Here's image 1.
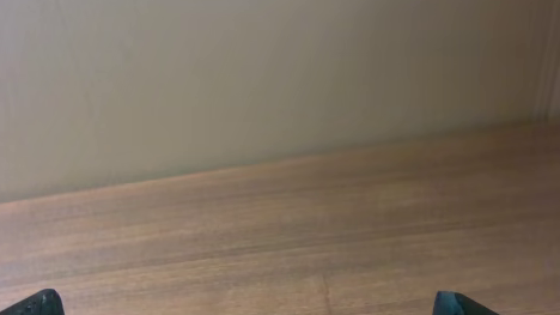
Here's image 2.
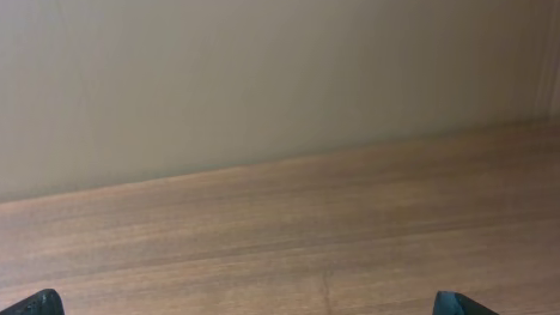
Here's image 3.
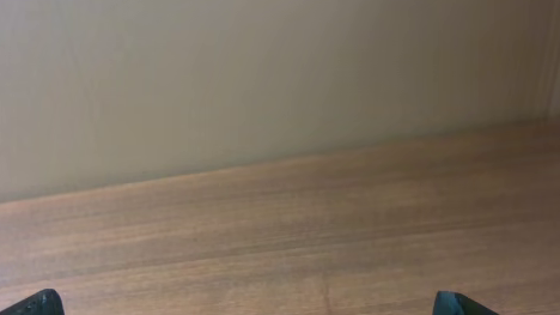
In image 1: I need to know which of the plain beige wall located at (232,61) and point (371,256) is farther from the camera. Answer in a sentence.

Of the pair the plain beige wall located at (232,61) and point (371,256), the one farther out is the plain beige wall located at (232,61).

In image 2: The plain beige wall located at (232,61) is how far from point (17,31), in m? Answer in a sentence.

The 3D distance between point (17,31) and the plain beige wall located at (232,61) comes to 0.31 meters.

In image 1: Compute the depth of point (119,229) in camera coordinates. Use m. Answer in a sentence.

The camera sees point (119,229) at a depth of 0.49 meters.

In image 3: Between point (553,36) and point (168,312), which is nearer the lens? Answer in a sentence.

Of point (168,312) and point (553,36), the camera is closer to point (168,312).

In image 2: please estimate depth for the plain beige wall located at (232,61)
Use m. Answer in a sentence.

The depth at the plain beige wall located at (232,61) is 0.58 meters.

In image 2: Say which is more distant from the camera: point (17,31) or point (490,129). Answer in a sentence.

Of point (17,31) and point (490,129), the one sitting further away is point (490,129).

